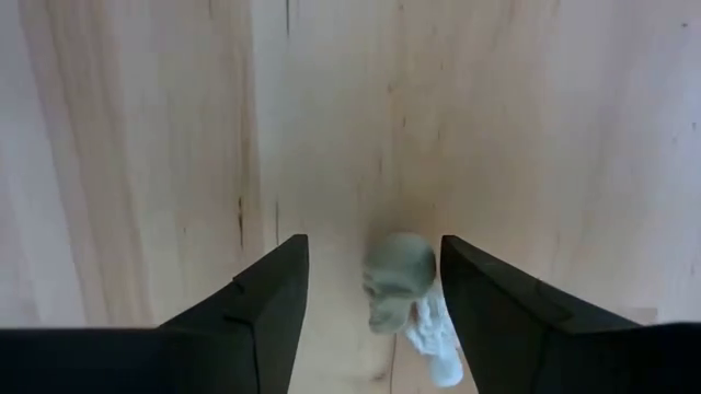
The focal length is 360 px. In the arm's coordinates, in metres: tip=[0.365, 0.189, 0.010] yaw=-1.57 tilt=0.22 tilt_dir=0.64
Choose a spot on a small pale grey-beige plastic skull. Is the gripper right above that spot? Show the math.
Small pale grey-beige plastic skull: pixel (397, 287)
Spot straight below the gripper: (382, 255)
Offset right in the picture ≈ 0.004 m
Offset up in the picture ≈ -0.009 m
Picture right, in the arm's axes = (cos(yaw), sin(yaw)) = (cos(-1.57), sin(-1.57)) = (0.001, -1.000)
Picture up, in the arm's axes = (-sin(yaw), cos(yaw)) = (1.000, 0.001)
Move = offset right · picture right + offset up · picture up = 0.004 · (0.001, -1.000) + (-0.009) · (1.000, 0.001) = (-0.009, -0.004) m
Goal = tip + move = (0.365, 0.189) + (-0.009, -0.004) = (0.356, 0.185) m
Length of the move = √((-0.009)² + (-0.004)²) = 0.010 m
Lined up (within 0.02 m)? 0.010 < 0.02, so yes
